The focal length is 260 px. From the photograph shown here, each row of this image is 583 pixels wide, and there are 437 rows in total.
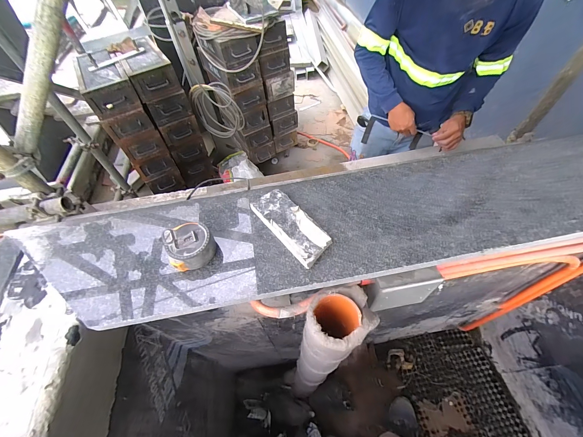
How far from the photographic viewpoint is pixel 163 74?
1327mm

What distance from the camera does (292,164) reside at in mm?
2303

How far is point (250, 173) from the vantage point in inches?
72.77

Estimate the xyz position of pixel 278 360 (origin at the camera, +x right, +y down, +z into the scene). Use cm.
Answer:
(-5.8, 61.6, 112.1)

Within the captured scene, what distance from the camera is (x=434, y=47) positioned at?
0.817 meters

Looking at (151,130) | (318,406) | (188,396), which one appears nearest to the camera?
(188,396)

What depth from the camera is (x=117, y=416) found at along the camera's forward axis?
44.0 centimetres

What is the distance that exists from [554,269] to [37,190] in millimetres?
1570

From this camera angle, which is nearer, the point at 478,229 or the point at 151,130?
the point at 478,229

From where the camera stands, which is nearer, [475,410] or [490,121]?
[475,410]

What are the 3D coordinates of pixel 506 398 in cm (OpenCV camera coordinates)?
(95.9, 80.5, 115.7)

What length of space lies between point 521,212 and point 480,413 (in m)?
1.209

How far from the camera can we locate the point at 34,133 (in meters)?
0.783

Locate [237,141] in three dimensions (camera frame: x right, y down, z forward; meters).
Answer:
(-0.448, -0.636, 2.150)

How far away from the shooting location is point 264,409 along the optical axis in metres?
1.084

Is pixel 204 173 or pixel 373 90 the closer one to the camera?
pixel 373 90

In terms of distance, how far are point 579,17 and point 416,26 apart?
0.865 m

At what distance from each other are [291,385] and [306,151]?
5.886 feet

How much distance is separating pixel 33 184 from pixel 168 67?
86.0cm

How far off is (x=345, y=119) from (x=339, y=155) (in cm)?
50.7

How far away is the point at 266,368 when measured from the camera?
119.8 centimetres

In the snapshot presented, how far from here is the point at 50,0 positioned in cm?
54.7

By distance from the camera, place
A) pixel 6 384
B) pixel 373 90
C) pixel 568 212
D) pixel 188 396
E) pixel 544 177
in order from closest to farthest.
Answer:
pixel 6 384, pixel 568 212, pixel 544 177, pixel 188 396, pixel 373 90
